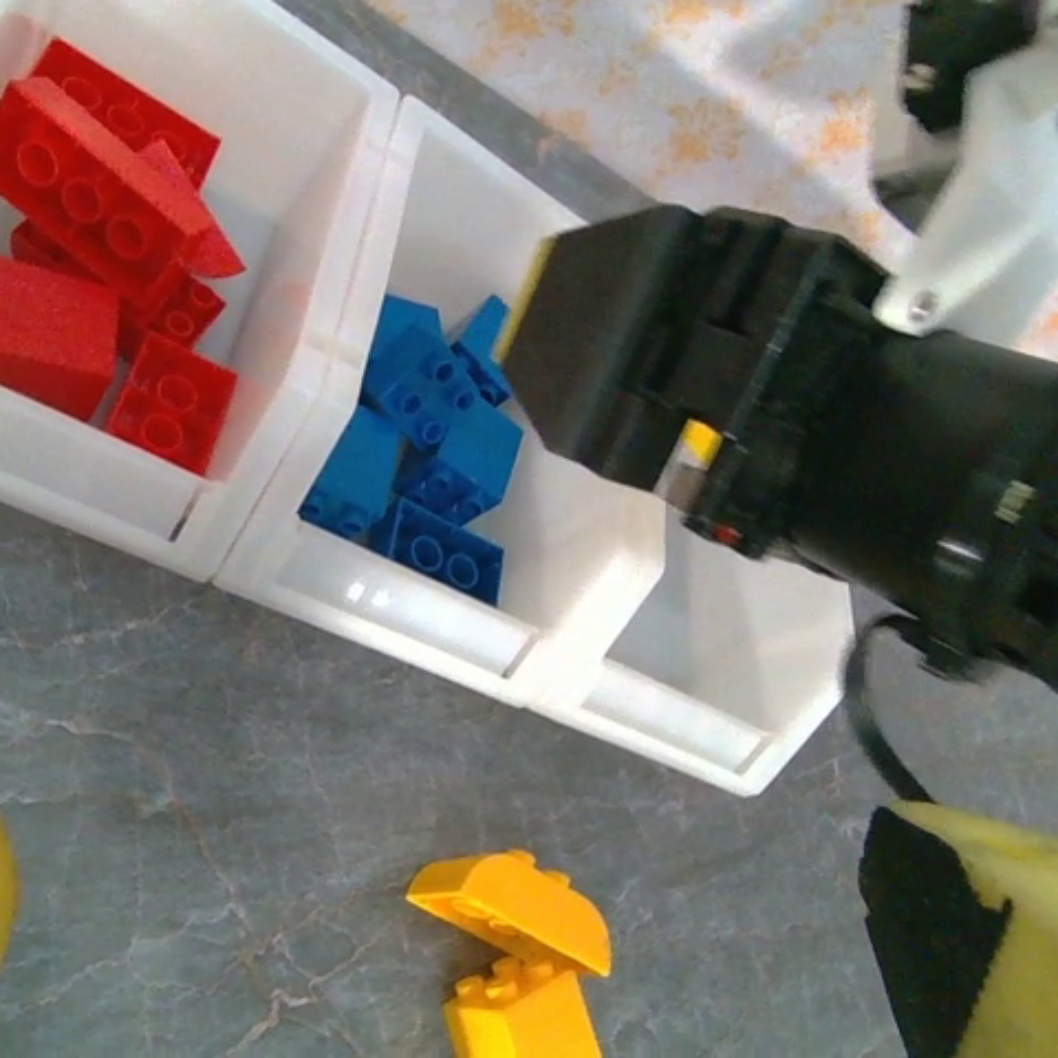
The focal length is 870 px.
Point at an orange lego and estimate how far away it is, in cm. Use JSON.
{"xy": [523, 909], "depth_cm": 26.9}
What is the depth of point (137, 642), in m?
0.264
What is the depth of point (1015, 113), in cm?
16.9
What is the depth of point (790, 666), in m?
0.354
